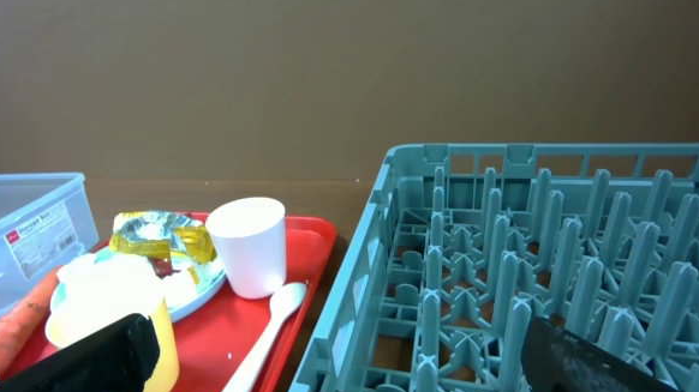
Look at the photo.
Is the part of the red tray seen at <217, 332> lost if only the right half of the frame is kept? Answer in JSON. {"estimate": "yes"}
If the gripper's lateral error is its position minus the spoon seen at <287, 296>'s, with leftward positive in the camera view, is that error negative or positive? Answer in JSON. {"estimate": "negative"}
